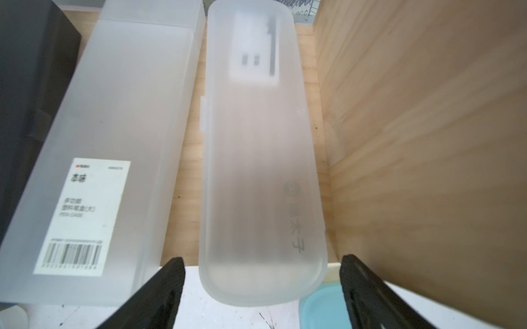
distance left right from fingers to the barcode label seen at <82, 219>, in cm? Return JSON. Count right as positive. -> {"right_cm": -9.4}
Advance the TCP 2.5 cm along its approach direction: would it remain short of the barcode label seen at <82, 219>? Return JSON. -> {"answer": false}
